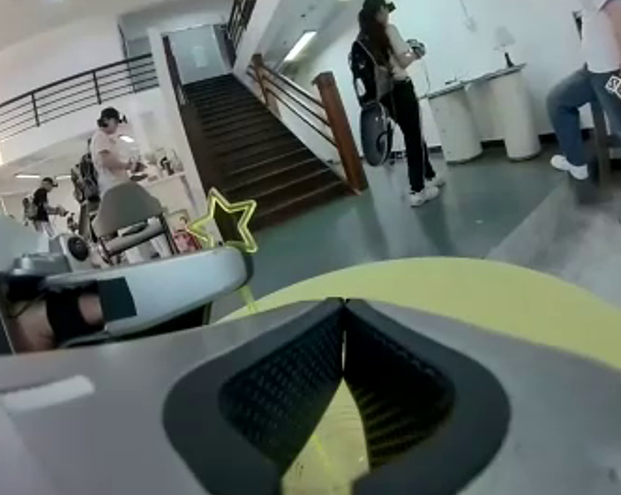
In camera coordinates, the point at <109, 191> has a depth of 150.0 cm.
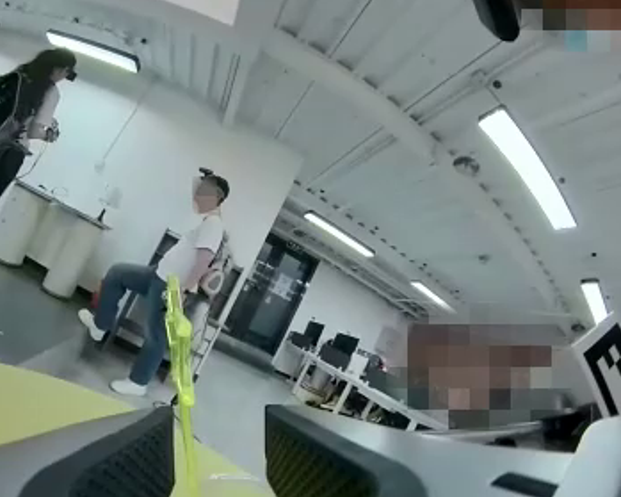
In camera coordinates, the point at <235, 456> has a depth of 140.1 cm.
